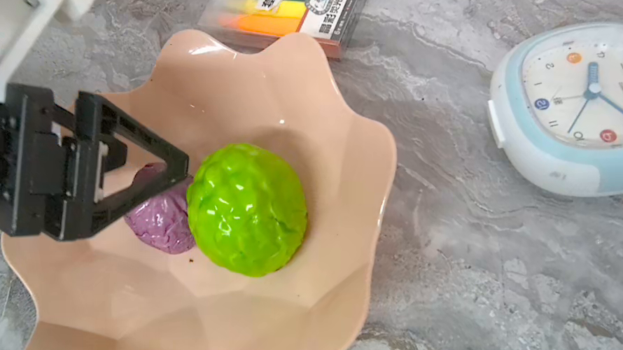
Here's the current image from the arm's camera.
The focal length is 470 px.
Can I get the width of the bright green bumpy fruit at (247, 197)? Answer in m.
0.072
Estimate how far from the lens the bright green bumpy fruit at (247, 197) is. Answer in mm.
265
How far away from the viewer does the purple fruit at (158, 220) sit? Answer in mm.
301
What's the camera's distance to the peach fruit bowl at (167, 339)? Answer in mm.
296
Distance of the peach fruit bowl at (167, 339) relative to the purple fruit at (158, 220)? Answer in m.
0.071
